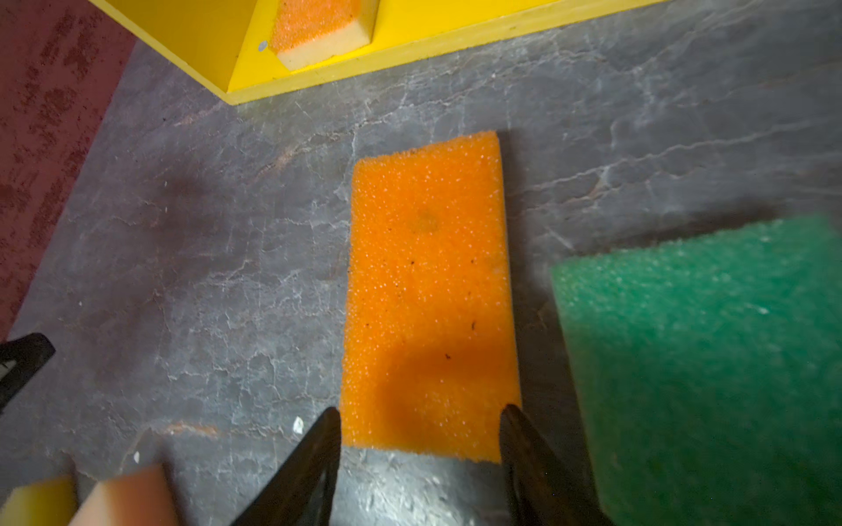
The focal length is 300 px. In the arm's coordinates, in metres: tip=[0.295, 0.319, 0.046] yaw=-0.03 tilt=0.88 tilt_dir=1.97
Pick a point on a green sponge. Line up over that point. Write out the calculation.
Green sponge: at (702, 355)
Going straight down, the gripper lands at: (427, 417)
Offset right in the picture ≈ 0.080 m
Offset up in the picture ≈ 0.018 m
Picture right, in the arm's axes = (cos(yaw), sin(yaw)) = (cos(-0.03), sin(-0.03)) = (1.000, -0.030)
Picture up, in the arm's axes = (-sin(yaw), cos(yaw)) = (0.030, 1.000)
Move = offset right × picture right + offset up × picture up = 0.080 × (1.000, -0.030) + 0.018 × (0.030, 1.000) = (0.081, 0.016) m
Target = tip + move = (0.295, 0.319) + (0.081, 0.016) = (0.376, 0.335) m
Distance to move = √(0.081² + 0.016²) = 0.083 m
Lined up before moving (within 0.02 m)? 0.083 ≥ 0.02, so no
